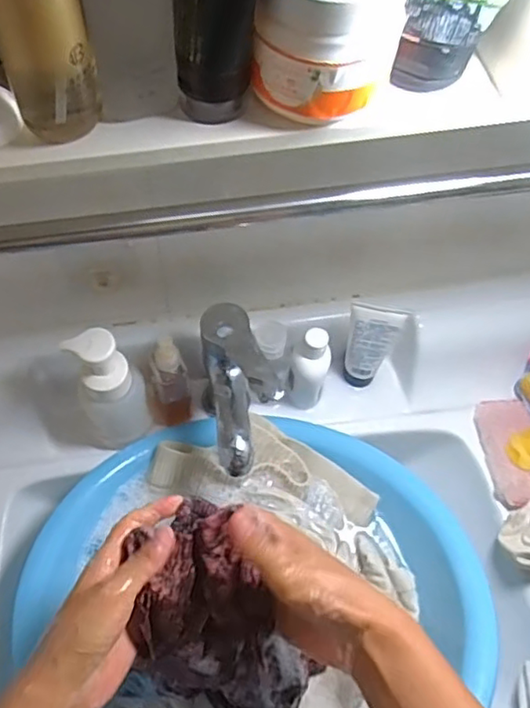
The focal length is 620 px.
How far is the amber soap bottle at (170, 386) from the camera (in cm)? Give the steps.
Edge pixels: (165, 336), (172, 425)
Physical span: about 8.6 cm
Span in pixels = sqrt((172 - 165)^2 + (425 - 336)^2) = 89 px
Depth = focal length * physical span / span in pixels = 620 * 8.6 / 89 = 59.9 cm
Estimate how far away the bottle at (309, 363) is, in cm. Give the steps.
Edge pixels: (314, 326), (305, 409)
Physical span: about 8.4 cm
Span in pixels = sqrt((314 - 305)^2 + (409 - 326)^2) = 83 px
Depth = focal length * physical span / span in pixels = 620 * 8.4 / 83 = 62.7 cm
